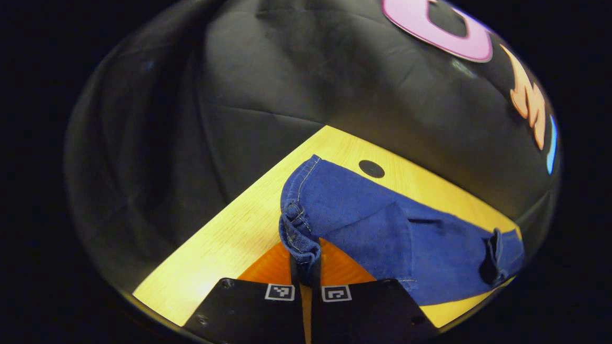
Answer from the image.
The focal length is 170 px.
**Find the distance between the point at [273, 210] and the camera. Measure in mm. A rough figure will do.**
About 195 millimeters.

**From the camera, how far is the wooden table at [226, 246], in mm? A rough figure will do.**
About 149 millimeters.

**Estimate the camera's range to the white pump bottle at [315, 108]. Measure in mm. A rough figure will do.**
Not in view.

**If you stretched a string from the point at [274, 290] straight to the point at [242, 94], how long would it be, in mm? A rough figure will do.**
About 481 millimeters.

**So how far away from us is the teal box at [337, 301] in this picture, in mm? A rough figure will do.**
No teal box visible.

